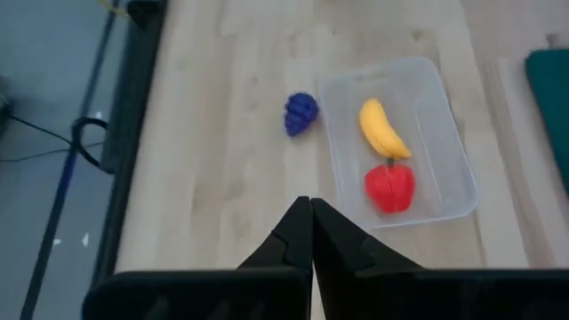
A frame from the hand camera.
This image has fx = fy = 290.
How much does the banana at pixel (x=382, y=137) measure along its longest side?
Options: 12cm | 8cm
8cm
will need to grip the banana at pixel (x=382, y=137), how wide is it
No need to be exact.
3cm
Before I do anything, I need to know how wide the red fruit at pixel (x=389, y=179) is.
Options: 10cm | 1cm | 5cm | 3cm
5cm
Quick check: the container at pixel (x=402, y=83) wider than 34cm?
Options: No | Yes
No
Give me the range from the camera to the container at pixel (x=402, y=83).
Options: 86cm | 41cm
41cm
